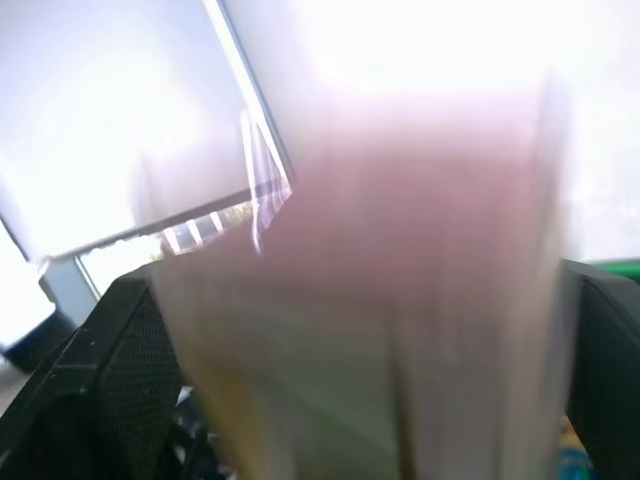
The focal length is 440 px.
Q: Tell me if the point at (612, 307) is beyond 130 millimeters from the camera.
A: No
Q: How far off is the point at (120, 399) from whoever took this picture? Give it in mm.
A: 66 millimeters from the camera.
Q: I want to know how far the point at (592, 337) is from the point at (108, 479). Give it in mm.
A: 81 millimeters
Q: What is the depth value of the point at (592, 337)? Give it in mm.
A: Its depth is about 73 millimeters.
Q: What's the depth to the point at (612, 319)? Give it in mm.
A: The camera is 69 millimeters from the point at (612, 319).
Q: Give an estimate of the distance between the point at (120, 399) and the point at (92, 340). Give it in mm.
A: They're about 10 millimeters apart.
